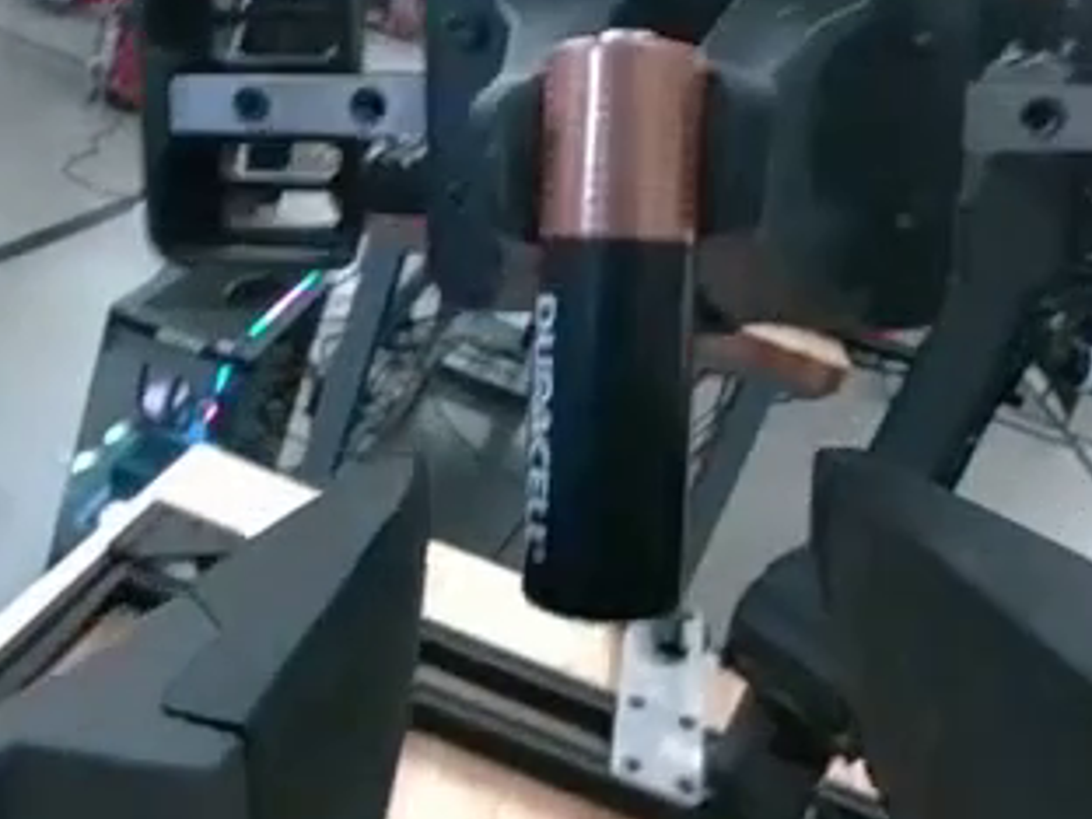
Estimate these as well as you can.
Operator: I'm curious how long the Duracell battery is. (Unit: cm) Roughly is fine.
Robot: 5 cm
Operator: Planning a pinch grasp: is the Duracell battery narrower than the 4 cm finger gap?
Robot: Yes
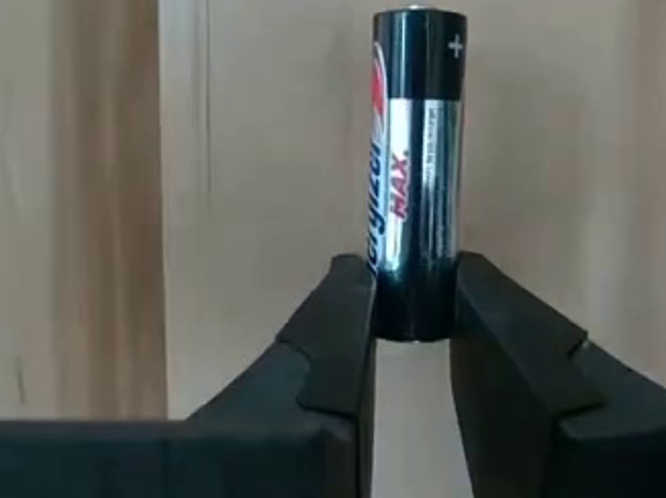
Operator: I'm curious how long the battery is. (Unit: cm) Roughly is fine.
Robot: 5 cm
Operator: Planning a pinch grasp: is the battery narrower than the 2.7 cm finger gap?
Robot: Yes
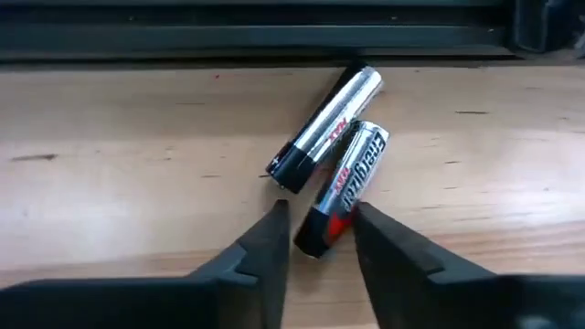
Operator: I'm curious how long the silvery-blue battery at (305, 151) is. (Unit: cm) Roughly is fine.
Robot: 5 cm
